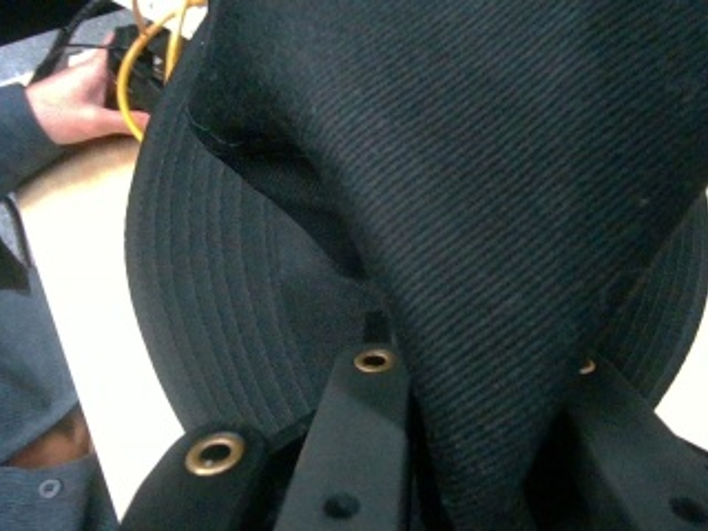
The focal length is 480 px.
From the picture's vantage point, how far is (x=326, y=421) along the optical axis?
2.64 inches

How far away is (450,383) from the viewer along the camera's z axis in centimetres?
6.1

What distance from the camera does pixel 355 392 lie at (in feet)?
0.240

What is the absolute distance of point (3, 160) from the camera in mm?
451

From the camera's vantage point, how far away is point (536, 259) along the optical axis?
0.056 metres

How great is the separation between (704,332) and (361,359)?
438mm

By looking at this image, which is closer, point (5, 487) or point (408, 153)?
point (408, 153)

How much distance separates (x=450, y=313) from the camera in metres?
0.060

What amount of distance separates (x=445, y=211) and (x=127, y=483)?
1.340 feet

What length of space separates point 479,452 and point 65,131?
0.508m

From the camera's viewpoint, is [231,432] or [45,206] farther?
[45,206]

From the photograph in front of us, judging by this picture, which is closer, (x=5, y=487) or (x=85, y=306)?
(x=5, y=487)

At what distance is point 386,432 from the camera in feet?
0.210

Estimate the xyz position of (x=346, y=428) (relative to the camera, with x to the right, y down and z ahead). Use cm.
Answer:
(-0.1, 2.2, 6.5)

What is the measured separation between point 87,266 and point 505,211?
49.4cm

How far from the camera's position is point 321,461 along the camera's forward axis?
0.195ft

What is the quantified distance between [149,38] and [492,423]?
1.524 feet

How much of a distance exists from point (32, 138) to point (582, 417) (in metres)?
0.516

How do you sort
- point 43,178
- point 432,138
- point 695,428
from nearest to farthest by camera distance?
point 432,138 < point 695,428 < point 43,178

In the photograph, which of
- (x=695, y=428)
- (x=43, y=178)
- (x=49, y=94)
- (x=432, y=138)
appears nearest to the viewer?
(x=432, y=138)

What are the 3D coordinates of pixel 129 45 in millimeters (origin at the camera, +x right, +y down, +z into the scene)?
(-195, -193, 438)

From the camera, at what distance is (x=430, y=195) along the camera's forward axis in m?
0.060

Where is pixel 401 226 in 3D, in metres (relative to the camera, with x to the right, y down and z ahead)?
(0.006, -0.005, 0.062)
